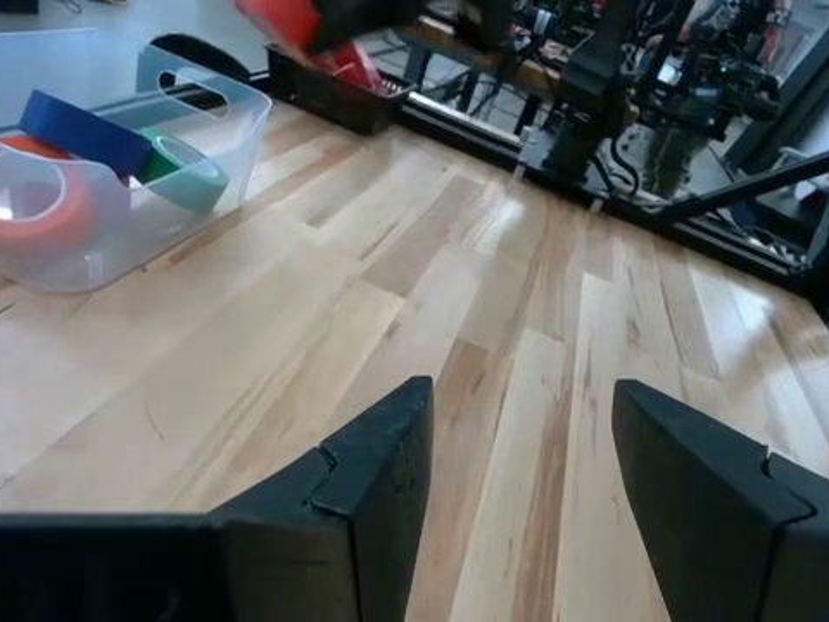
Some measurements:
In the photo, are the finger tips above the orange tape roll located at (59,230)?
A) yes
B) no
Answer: B
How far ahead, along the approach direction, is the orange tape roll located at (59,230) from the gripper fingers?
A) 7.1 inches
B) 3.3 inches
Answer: A
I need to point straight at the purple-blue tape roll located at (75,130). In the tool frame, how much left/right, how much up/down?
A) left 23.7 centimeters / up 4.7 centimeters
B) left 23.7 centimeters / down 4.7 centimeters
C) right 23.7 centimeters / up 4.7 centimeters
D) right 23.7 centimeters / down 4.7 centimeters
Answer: A
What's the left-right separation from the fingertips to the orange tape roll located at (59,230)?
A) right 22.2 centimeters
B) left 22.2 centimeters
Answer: B
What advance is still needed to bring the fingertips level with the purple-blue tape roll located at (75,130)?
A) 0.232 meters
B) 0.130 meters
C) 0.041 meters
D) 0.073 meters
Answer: A
